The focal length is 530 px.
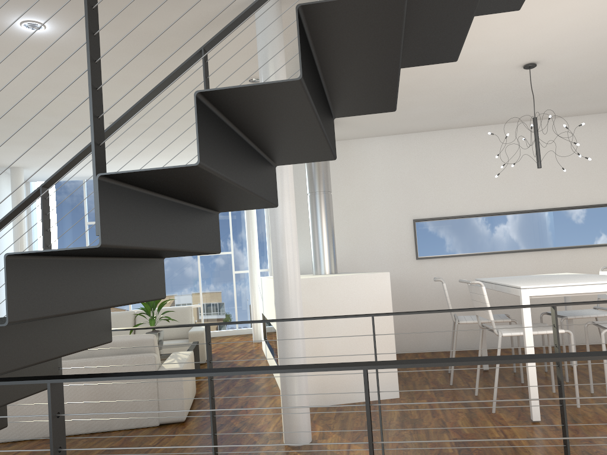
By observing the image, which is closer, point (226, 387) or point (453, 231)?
point (226, 387)

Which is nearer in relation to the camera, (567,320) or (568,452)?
(568,452)

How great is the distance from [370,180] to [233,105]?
418 centimetres

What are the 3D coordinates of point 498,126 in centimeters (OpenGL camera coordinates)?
(194, 114, -522)

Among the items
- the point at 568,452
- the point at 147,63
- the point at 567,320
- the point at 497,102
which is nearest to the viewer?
the point at 568,452

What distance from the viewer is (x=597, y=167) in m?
5.07

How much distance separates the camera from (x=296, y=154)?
1.91 metres

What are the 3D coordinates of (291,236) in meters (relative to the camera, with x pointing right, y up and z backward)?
(-0.06, 0.02, -2.78)

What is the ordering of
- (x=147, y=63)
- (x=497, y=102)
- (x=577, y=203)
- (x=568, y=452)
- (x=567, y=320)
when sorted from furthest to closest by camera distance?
(x=577, y=203) → (x=497, y=102) → (x=567, y=320) → (x=147, y=63) → (x=568, y=452)

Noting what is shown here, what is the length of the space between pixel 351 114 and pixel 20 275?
129 cm

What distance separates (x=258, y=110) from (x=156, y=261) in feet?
3.14

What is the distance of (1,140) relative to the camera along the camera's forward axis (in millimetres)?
5289

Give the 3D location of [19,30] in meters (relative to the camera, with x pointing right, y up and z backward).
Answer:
(-1.65, 1.22, -3.05)

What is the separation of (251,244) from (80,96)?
122 inches

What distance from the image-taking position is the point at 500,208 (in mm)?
5181

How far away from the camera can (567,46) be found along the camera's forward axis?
3.34 meters

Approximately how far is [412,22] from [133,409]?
2712 millimetres

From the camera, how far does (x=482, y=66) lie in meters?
3.58

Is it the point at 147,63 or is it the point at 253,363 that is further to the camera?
the point at 253,363

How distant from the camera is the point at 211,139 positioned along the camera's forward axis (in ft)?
4.20

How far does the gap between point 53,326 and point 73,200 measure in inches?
250

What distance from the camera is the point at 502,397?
3.34m

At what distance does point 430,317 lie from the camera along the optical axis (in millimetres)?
5238
